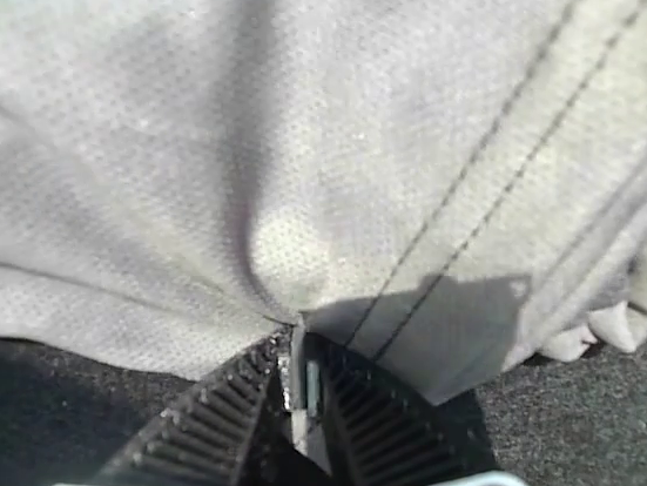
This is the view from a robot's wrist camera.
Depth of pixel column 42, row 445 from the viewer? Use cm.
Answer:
about 14.2 cm
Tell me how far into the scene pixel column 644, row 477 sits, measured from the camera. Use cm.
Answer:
about 13.5 cm
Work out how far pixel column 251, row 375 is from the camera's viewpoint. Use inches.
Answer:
about 4.3 in
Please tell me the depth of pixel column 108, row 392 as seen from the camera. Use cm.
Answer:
about 13.6 cm
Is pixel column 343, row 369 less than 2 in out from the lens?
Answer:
nope
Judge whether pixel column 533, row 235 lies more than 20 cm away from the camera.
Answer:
nope
